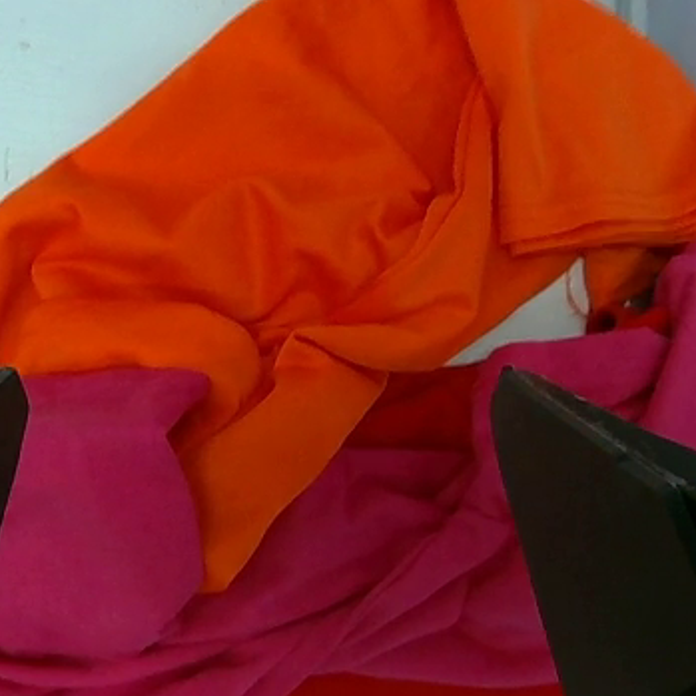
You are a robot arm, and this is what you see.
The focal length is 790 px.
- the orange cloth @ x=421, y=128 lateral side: Right.
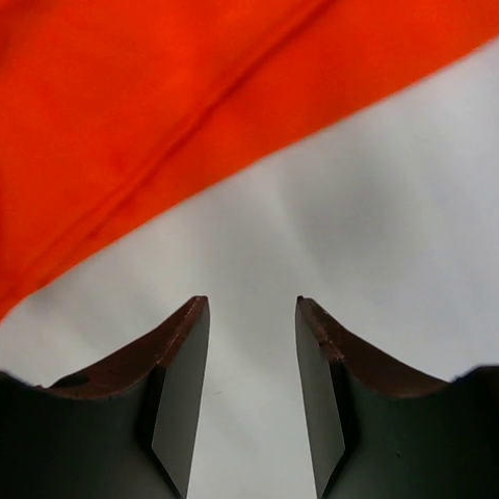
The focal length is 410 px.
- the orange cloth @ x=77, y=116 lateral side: Left.
